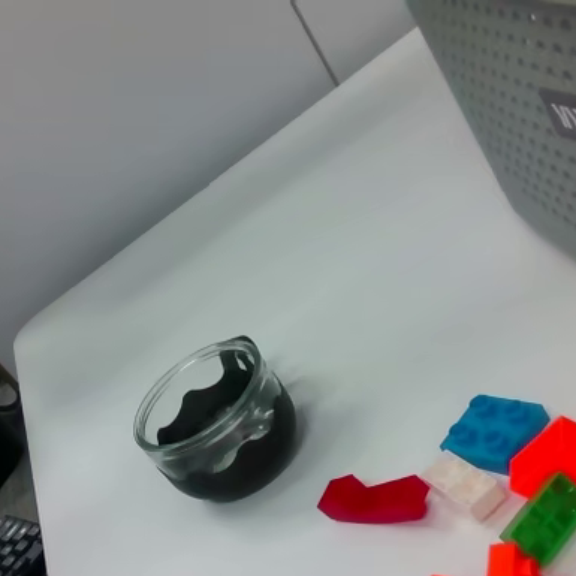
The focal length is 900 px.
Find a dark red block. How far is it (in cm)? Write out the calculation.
Position in the image: (394, 501)
Edge pixels: (372, 523), (373, 485)
Span in pixels = sqrt((373 - 372)^2 + (523 - 485)^2) = 38 px
Actual span: about 1.7 cm
Distance = focal length * actual span / span in pixels = 900 * 1.7 / 38 = 40.3 cm
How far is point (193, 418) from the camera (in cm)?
46.5
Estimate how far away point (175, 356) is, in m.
0.600
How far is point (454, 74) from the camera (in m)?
0.410
